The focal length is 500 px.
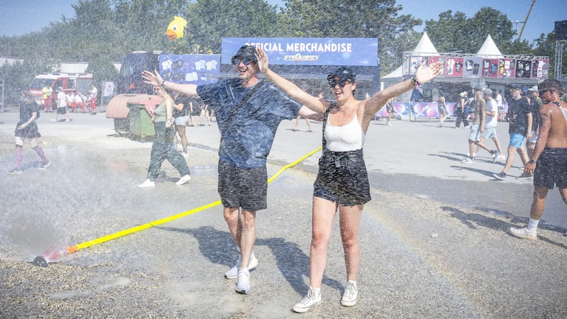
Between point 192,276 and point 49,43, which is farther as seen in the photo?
point 49,43

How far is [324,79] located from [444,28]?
38130 mm

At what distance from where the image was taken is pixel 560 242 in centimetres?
545

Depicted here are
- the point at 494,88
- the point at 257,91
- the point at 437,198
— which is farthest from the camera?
the point at 494,88

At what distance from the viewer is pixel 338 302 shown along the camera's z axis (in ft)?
12.1

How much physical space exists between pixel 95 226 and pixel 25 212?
3.81 feet

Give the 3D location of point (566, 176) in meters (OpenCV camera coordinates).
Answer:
(3.07, 0.18, 5.42)

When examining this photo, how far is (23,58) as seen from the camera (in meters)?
54.6

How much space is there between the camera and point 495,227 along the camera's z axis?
603 centimetres

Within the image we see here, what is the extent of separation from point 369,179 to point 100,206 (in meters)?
4.81

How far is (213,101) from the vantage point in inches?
161

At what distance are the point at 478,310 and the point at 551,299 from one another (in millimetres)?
717

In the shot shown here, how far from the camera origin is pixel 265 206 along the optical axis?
4.02 meters

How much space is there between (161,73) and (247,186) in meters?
28.1

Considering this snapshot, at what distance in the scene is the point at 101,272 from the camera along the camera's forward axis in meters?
4.14

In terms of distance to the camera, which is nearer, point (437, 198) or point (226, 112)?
point (226, 112)

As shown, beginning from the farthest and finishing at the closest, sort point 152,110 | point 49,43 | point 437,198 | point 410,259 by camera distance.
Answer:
point 49,43
point 152,110
point 437,198
point 410,259

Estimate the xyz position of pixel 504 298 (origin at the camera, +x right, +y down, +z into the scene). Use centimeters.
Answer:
(168, 106, 380)

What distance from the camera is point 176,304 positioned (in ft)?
11.6

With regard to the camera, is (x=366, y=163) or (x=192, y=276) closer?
(x=192, y=276)

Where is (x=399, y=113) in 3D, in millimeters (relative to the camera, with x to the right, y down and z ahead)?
(7193, -2838, 31031)

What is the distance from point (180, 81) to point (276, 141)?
16719 mm

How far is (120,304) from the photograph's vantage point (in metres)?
3.48
